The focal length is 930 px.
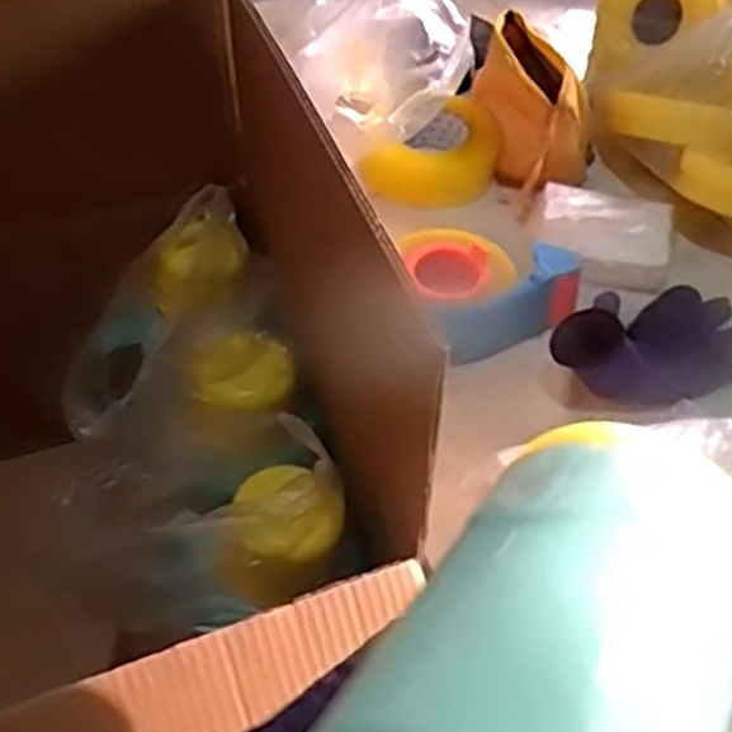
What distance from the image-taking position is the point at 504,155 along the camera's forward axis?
89.8 centimetres

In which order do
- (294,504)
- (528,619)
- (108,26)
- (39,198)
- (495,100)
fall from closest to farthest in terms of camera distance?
(528,619)
(294,504)
(108,26)
(39,198)
(495,100)

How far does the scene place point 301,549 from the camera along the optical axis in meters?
0.61

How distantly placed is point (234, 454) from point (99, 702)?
0.20m

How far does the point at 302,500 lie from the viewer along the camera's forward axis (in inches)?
23.04

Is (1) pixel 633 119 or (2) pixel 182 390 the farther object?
(1) pixel 633 119

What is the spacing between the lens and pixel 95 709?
54.8cm

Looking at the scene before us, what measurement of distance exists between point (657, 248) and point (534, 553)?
1.780 ft

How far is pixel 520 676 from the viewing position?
0.32m

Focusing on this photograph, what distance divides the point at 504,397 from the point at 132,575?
1.052 feet

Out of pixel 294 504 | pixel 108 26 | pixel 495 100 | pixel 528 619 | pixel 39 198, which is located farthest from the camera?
pixel 495 100

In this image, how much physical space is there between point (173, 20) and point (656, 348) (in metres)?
0.46

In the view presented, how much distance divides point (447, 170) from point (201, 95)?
0.26 m

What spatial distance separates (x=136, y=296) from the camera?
2.648 feet

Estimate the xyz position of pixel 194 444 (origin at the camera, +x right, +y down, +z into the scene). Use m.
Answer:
(-0.125, 0.057, 0.677)

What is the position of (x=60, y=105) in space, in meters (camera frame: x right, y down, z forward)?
(-0.248, -0.211, 0.742)

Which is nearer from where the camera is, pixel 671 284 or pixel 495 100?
pixel 671 284

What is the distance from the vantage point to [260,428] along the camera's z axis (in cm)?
66.3

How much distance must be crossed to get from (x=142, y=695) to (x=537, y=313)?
41.8cm

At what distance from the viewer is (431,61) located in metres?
0.90

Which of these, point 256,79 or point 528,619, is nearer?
point 528,619

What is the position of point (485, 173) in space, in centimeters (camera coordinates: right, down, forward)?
(11.8, -19.0, 90.8)

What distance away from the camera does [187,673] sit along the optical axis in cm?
56.1
